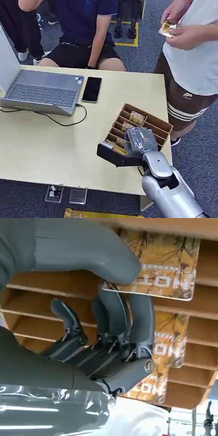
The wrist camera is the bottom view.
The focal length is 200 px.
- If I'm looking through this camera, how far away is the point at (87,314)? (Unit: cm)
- 20 centimetres
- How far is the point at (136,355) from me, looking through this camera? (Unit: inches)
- 5 inches
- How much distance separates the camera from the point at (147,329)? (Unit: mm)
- 133 millimetres
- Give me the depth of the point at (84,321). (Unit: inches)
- 8 inches
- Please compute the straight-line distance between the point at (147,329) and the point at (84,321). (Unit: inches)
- 3 inches
